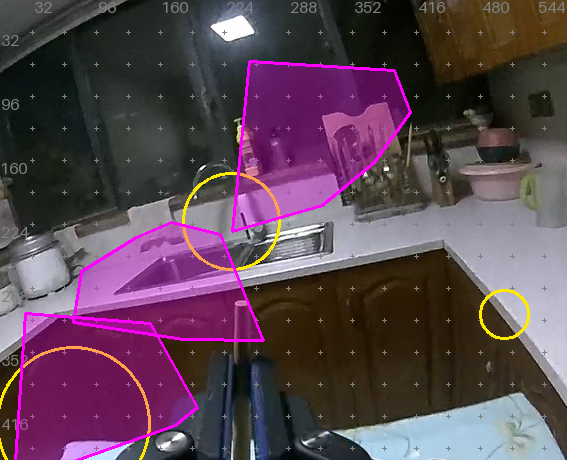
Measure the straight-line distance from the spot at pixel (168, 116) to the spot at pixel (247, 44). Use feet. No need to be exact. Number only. 2
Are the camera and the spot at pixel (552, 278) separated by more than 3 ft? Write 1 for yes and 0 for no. 0
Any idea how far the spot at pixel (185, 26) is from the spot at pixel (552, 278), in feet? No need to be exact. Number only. 6
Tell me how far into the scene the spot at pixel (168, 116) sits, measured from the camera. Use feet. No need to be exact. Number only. 6
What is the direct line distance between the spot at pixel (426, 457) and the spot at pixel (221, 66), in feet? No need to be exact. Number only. 6
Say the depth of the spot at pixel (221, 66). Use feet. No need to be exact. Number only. 6
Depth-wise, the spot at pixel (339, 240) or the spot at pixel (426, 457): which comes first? spot at pixel (426, 457)
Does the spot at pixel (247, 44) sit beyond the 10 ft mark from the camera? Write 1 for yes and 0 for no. 0
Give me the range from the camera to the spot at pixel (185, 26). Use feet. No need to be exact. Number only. 6
